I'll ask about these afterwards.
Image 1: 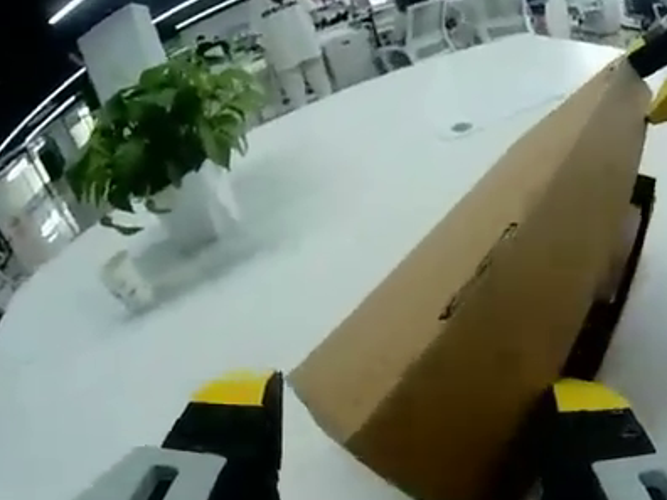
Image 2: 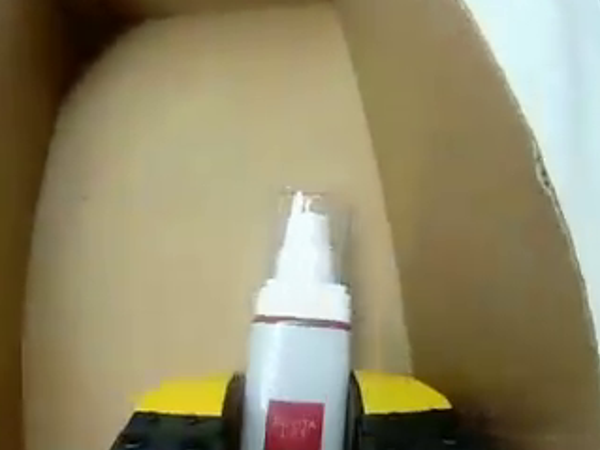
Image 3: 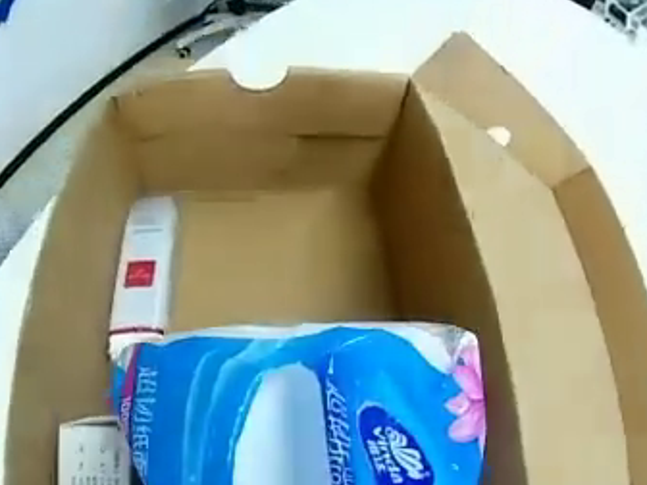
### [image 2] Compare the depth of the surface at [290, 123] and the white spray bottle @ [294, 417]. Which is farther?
I think the surface at [290, 123].

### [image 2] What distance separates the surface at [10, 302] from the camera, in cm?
Its depth is about 12.2 centimeters.

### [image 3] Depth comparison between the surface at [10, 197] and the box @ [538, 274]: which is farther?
the surface at [10, 197]

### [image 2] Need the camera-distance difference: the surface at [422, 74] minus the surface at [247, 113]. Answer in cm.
Approximately -6.2 centimeters.

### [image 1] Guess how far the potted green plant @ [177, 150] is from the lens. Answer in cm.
I'd estimate 47.5 centimeters.

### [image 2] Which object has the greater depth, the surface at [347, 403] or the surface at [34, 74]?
The surface at [34, 74] is the farther one.

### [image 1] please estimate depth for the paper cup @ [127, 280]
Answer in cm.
Roughly 49.1 centimeters.

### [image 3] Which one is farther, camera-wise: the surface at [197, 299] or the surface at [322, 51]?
the surface at [322, 51]

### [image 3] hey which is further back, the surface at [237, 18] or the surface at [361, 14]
The surface at [237, 18] is deeper.

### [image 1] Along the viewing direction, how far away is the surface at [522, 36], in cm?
The surface at [522, 36] sits about 101.2 centimeters away.

